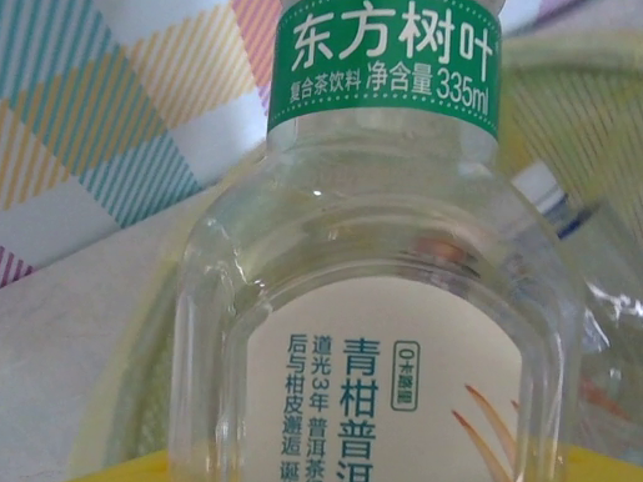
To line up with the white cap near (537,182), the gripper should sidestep right.
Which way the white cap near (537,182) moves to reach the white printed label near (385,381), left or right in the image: left.
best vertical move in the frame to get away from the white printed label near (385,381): down
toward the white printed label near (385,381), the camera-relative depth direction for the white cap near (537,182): closer
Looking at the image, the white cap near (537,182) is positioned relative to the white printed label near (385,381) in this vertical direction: up.
